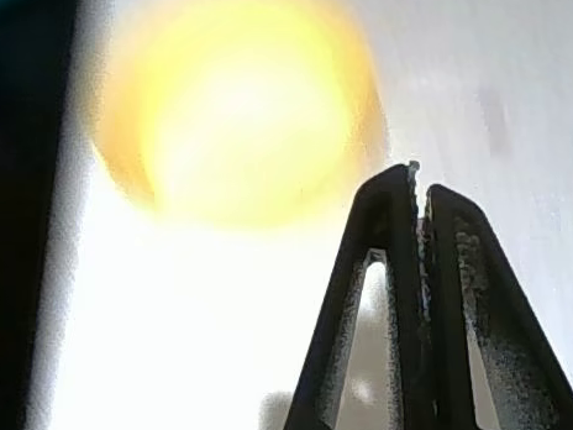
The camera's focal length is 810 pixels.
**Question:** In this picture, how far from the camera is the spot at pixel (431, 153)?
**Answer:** Roughly 14.4 inches.

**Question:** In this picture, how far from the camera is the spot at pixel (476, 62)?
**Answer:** Roughly 15.1 inches.

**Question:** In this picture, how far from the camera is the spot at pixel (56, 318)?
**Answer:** Roughly 14.1 inches.

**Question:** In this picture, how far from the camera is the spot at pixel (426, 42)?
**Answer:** Roughly 15.6 inches.

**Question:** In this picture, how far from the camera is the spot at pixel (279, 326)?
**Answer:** Roughly 13.5 inches.

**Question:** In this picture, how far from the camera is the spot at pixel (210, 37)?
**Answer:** Roughly 15.5 inches.

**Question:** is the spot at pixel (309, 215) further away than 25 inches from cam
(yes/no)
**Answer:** No.

